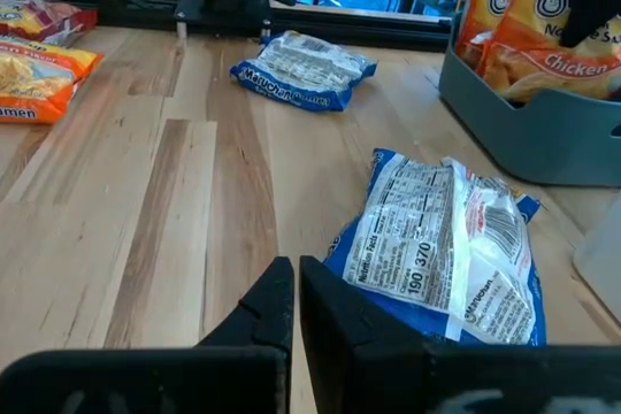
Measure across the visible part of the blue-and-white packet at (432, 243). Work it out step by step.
Real size ≈ 10.1 cm
Edges: (363, 212), (540, 291)
Apparent size = √((540 − 363)² + (291 − 212)²) = 194 px
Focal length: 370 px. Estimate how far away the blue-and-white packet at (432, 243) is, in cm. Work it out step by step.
Depth = focal length × real size / apparent size = 370 × 10.1 / 194 = 19.3 cm
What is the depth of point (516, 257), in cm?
20.0
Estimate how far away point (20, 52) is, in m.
0.30
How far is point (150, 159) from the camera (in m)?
0.28
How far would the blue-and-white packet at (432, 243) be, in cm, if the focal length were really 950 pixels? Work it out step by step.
Depth = focal length × real size / apparent size = 950 × 10.1 / 194 = 49.5 cm
